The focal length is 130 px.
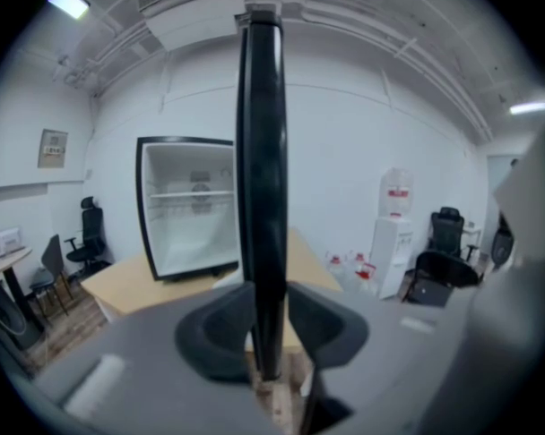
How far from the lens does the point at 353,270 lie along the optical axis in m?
0.95

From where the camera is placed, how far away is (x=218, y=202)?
2.055 feet

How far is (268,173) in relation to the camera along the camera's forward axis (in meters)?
0.10

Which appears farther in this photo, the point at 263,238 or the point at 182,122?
the point at 182,122

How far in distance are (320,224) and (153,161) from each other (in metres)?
1.23

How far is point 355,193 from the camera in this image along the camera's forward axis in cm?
117.2

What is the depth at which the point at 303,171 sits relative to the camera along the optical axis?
1.13 m

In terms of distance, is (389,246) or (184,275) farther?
(389,246)

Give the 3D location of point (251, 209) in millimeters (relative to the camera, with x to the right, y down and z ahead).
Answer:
(-16, -6, 103)

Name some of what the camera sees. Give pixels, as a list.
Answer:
- water dispenser [394, 228]

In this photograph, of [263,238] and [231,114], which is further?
[231,114]

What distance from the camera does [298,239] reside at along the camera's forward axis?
0.89 m

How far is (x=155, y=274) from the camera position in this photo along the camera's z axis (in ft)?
1.12

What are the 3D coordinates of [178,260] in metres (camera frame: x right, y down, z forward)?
(-0.368, 0.169, 0.456)

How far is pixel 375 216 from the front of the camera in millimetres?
1215

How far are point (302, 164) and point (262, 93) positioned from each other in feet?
3.68

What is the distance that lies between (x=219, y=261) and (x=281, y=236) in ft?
1.48

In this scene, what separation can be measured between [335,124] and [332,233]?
1041 mm
